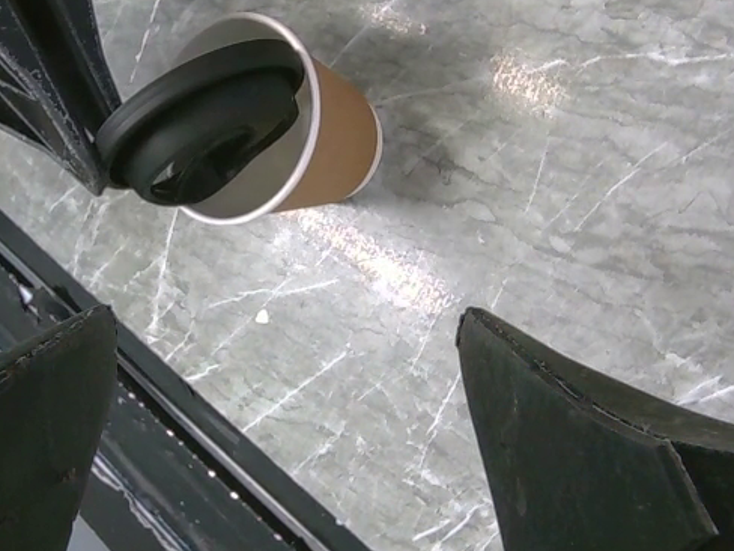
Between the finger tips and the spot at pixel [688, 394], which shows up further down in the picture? the spot at pixel [688, 394]
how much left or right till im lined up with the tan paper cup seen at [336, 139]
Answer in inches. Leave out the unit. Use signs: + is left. -0.6
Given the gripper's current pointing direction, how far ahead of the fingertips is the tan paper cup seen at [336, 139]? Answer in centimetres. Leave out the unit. 11.1
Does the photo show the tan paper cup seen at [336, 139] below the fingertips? no
